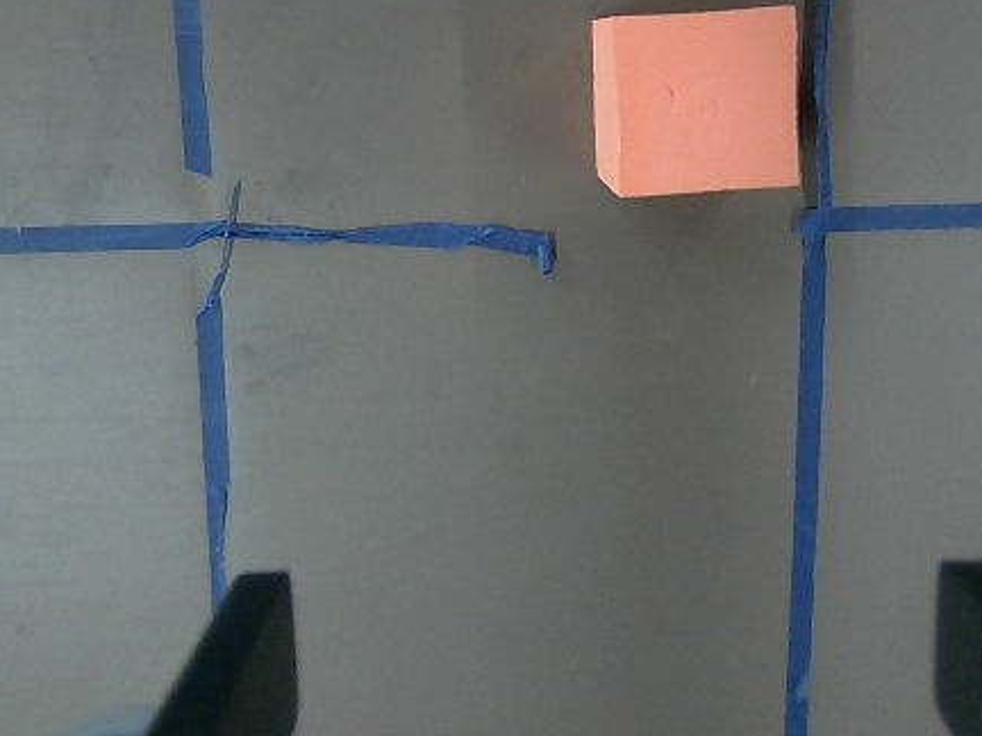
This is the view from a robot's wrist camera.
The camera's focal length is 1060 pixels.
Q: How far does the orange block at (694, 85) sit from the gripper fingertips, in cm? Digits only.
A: 21.0
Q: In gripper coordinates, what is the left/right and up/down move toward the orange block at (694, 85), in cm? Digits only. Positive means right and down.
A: [4.0, -8.0]
